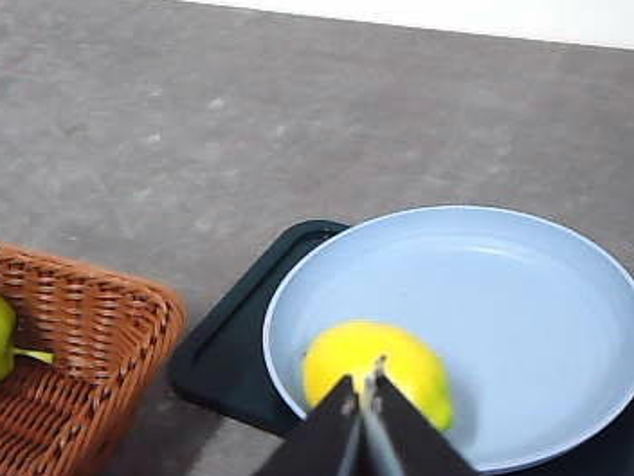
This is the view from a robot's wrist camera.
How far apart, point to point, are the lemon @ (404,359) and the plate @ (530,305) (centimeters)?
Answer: 11.8
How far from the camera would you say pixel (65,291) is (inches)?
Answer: 17.4
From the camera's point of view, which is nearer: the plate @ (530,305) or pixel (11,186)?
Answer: plate @ (530,305)
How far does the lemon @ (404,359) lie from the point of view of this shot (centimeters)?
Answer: 36.4
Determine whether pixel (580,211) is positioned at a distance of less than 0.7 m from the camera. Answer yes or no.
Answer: yes
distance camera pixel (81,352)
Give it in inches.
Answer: 17.7
